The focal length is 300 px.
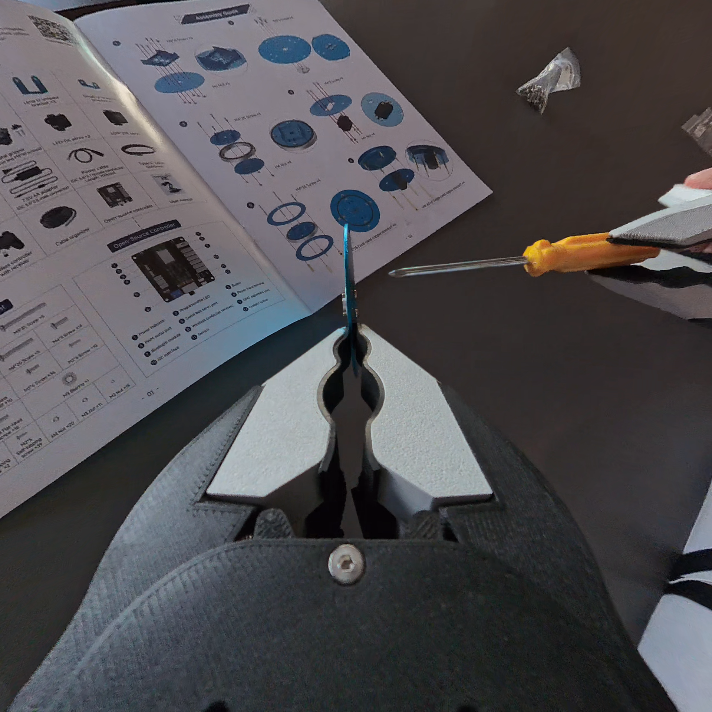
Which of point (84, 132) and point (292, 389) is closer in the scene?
point (292, 389)

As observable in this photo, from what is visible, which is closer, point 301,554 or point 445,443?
point 301,554

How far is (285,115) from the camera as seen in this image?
245 mm

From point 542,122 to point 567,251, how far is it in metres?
0.288

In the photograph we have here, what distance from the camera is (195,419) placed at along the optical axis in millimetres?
168

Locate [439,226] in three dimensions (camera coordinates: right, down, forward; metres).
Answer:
(0.070, -0.109, 0.251)

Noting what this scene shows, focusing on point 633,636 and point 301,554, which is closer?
point 301,554

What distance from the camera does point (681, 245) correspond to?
0.137m

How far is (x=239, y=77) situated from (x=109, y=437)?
28.6cm

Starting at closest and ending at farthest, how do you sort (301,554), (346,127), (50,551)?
(301,554) → (50,551) → (346,127)

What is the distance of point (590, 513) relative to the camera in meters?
0.210

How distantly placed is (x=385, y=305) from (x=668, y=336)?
27.6 cm

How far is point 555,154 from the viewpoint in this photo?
1.033 ft

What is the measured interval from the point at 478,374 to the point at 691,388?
215 millimetres

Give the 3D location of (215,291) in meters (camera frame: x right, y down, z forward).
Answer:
(-0.084, -0.038, 0.178)

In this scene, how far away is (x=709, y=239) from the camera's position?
0.440 ft

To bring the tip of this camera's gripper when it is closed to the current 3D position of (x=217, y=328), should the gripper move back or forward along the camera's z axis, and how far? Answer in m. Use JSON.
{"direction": "forward", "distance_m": 0.019}

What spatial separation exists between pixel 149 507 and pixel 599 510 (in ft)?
0.900

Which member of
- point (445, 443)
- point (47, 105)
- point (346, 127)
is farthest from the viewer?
point (346, 127)

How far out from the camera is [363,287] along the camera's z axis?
21.8cm

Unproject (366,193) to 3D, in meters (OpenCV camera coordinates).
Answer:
(0.009, -0.132, 0.243)

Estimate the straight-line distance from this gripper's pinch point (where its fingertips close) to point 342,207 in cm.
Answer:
12.9

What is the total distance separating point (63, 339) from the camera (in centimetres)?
15.6

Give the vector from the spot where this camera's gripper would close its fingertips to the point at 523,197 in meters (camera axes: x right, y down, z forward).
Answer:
(0.161, -0.137, 0.133)

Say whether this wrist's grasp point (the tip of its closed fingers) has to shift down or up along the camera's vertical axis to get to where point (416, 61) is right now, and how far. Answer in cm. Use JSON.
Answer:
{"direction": "up", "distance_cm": 28.5}

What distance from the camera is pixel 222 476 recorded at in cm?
6.9

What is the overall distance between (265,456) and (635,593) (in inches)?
11.02
